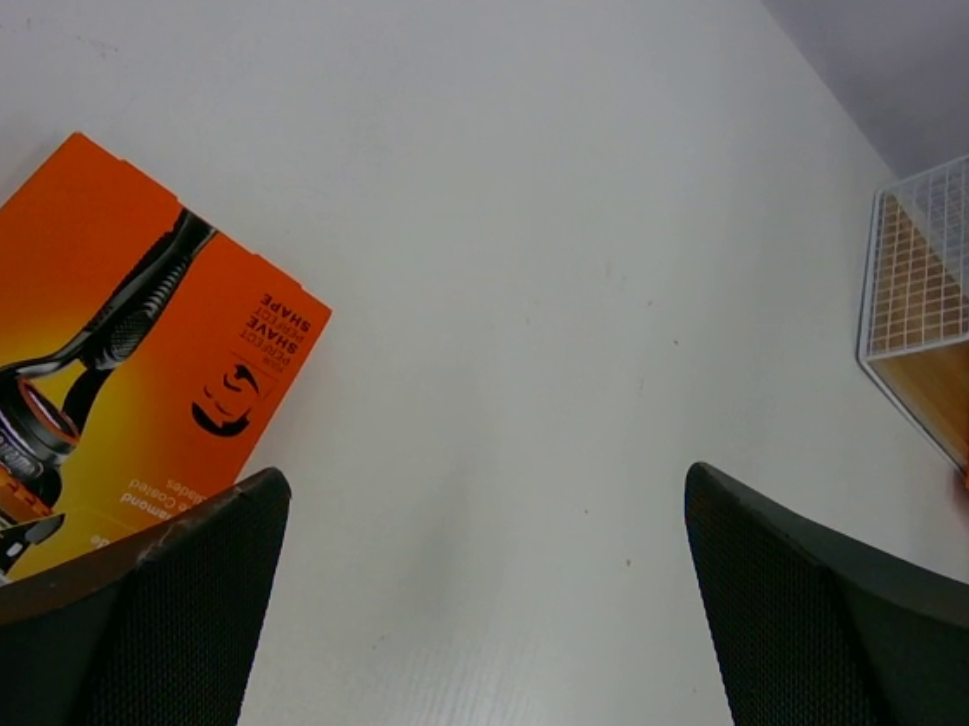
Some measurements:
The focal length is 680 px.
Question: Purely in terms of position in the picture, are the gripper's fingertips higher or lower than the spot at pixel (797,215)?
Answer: In the picture, the gripper's fingertips appear lower than the spot at pixel (797,215).

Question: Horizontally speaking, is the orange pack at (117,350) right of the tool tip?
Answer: no

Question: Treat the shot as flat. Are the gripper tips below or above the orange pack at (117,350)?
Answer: The gripper tips appear below the orange pack at (117,350) in the shot.

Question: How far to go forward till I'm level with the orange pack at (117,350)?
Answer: 0.063m in the pointing direction.

